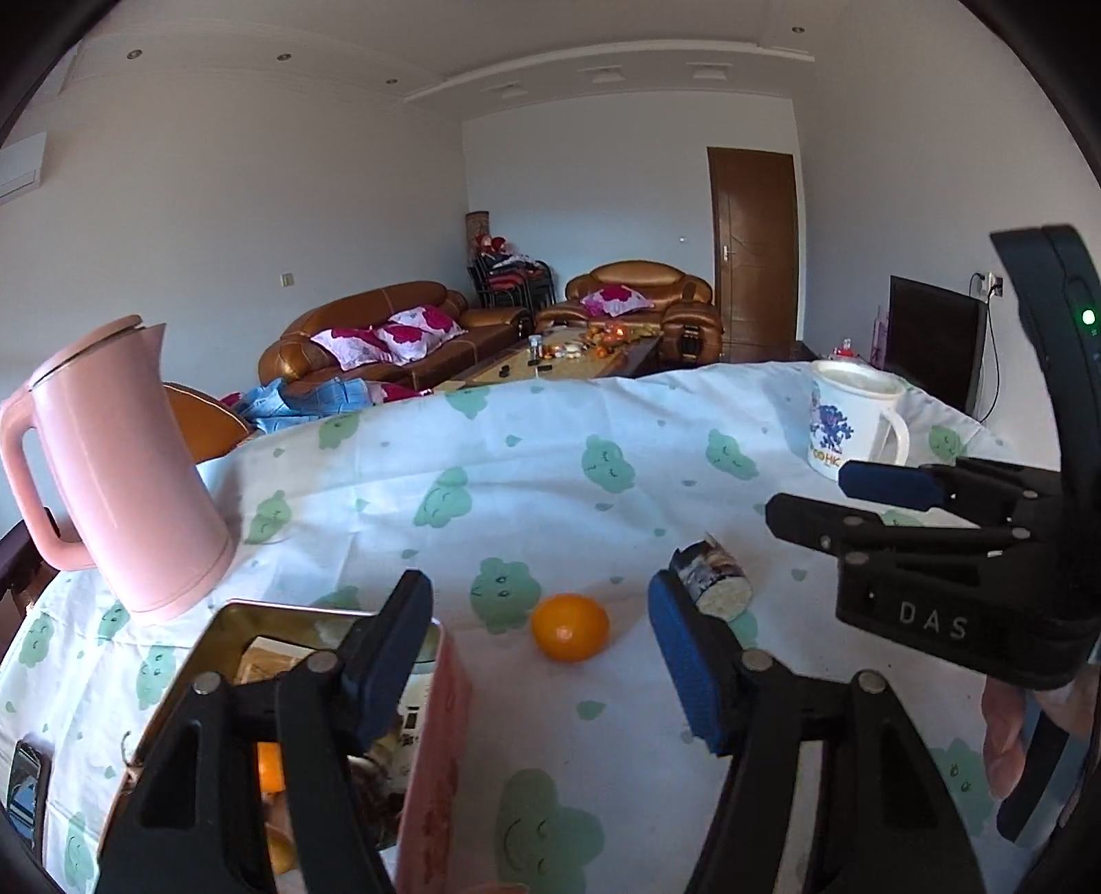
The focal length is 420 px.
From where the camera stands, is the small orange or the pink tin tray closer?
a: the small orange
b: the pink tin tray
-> b: the pink tin tray
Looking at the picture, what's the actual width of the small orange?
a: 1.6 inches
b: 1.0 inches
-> a: 1.6 inches
